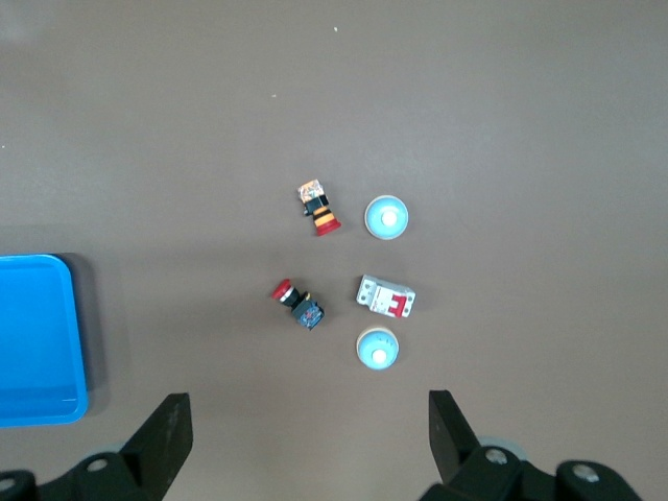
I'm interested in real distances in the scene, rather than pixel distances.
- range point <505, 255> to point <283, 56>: 0.438 metres
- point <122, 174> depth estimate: 0.594 metres
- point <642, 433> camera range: 0.651 metres
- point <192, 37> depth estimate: 0.569 metres
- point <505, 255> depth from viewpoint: 0.612 metres
